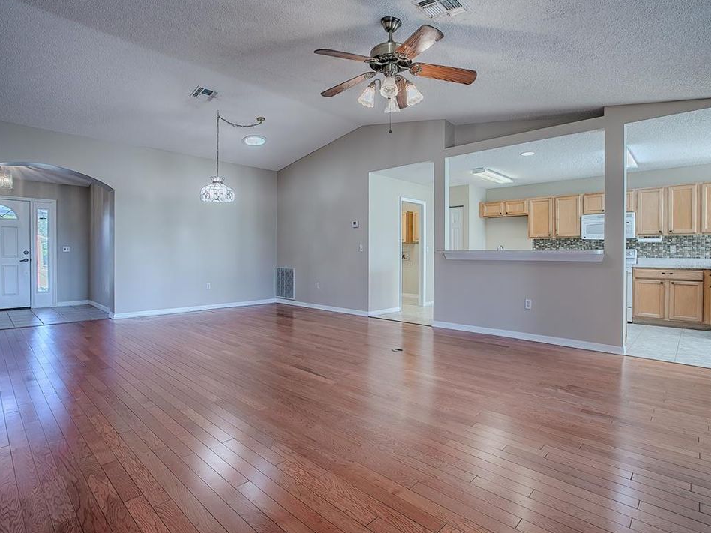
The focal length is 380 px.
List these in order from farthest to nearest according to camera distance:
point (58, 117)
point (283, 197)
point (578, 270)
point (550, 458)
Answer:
1. point (283, 197)
2. point (58, 117)
3. point (578, 270)
4. point (550, 458)

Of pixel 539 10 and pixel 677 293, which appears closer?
pixel 539 10

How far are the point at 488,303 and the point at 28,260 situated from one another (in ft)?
27.9

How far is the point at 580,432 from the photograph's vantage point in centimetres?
225

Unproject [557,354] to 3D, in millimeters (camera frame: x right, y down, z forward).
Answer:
(2127, 923, 4006)

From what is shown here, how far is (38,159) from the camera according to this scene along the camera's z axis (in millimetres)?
5352

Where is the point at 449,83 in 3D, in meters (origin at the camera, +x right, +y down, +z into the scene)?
(0.99, -1.92, 4.00)

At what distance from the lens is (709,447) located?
6.83ft

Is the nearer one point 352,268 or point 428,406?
point 428,406

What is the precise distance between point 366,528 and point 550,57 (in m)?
3.59

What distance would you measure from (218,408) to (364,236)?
418 centimetres

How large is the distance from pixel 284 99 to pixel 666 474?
528 centimetres

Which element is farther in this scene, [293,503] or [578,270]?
[578,270]

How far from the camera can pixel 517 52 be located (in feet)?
10.4

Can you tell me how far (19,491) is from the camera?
1701mm

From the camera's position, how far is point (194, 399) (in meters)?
2.78

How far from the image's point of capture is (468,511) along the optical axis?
1.56 m

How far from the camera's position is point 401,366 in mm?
3592

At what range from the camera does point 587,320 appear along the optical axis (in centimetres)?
423

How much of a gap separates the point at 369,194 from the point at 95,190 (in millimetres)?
5717

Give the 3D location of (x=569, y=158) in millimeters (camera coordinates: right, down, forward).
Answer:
(3053, -1540, 5419)

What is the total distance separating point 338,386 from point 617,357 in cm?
295

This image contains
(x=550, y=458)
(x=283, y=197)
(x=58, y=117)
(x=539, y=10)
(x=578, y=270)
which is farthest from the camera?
(x=283, y=197)
